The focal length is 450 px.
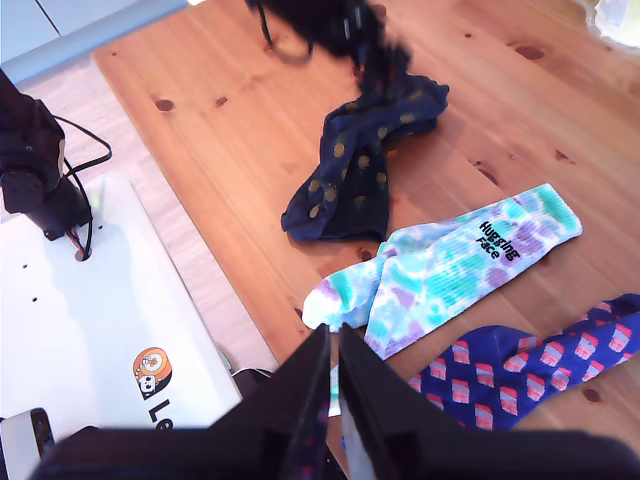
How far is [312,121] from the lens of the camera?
0.618m

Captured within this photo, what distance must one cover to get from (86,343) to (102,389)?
55mm

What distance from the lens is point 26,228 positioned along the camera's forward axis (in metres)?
0.549

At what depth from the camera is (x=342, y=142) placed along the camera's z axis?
0.497 metres

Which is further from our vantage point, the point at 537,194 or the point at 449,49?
the point at 449,49

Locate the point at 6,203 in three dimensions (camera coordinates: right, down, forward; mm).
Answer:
(-324, -39, 458)

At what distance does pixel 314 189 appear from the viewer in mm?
502

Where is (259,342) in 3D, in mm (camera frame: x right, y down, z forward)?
(-73, 109, 492)

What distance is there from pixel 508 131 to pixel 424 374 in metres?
0.332

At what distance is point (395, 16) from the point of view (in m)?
0.713

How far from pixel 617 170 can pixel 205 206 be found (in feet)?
1.603

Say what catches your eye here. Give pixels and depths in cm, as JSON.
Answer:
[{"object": "white base plate", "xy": [90, 330], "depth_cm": 47.1}]

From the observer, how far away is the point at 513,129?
1.874 feet

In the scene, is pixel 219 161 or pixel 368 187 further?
pixel 219 161

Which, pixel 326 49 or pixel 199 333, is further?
pixel 199 333

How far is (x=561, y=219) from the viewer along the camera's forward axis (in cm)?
48.3

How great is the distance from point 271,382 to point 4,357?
49.9 centimetres

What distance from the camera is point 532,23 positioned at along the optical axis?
0.669 meters
